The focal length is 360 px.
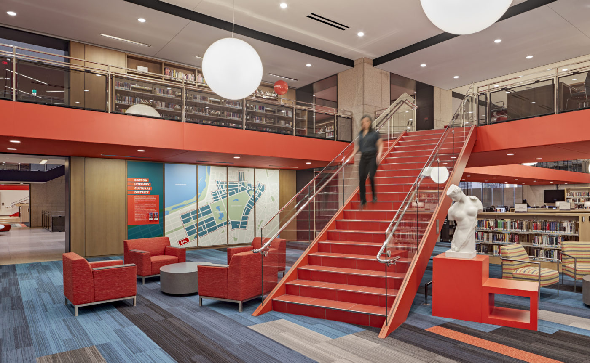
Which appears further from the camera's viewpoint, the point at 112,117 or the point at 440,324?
the point at 112,117

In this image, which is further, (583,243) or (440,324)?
(583,243)

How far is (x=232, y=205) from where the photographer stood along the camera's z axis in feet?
42.7

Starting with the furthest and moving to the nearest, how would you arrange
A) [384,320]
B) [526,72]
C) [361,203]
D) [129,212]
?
1. [526,72]
2. [129,212]
3. [361,203]
4. [384,320]

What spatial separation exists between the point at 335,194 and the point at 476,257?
337cm

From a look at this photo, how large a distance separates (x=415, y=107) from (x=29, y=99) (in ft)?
36.0

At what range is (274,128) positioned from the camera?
10039 mm

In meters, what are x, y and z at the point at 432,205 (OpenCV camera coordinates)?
(2.44, 0.42, 6.37)

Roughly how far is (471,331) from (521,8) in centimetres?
838

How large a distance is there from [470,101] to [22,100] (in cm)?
1023

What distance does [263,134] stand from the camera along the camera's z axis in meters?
9.76

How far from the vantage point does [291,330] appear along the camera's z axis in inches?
183

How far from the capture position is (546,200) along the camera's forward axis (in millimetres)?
21109

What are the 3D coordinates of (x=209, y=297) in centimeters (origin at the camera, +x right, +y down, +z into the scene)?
(-137, 186, 574)

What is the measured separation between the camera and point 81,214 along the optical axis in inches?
397

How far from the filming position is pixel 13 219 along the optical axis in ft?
91.6

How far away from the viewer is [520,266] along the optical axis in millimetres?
6883

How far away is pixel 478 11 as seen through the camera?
2.60 meters

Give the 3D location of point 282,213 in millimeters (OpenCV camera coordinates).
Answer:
(-230, 574, 6438)

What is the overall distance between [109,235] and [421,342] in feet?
30.7

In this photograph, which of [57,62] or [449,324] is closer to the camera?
[449,324]

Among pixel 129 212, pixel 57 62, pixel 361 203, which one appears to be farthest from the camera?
pixel 129 212

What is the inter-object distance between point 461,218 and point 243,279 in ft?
11.3
